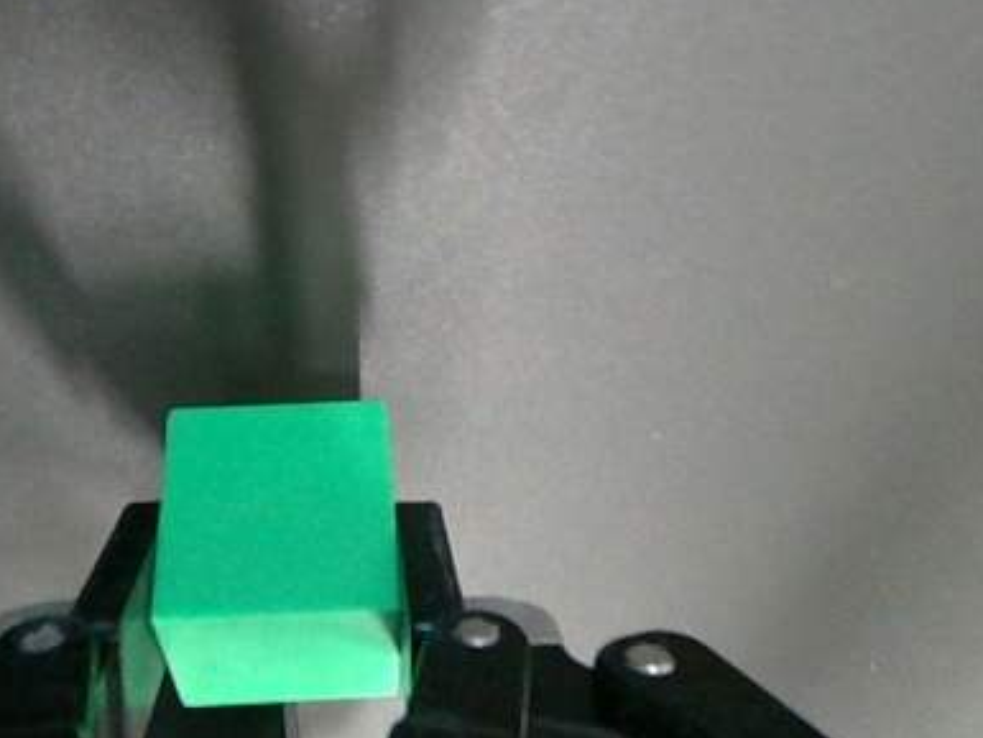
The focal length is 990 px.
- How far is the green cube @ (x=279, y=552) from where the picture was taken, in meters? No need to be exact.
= 0.14
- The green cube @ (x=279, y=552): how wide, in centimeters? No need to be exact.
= 3
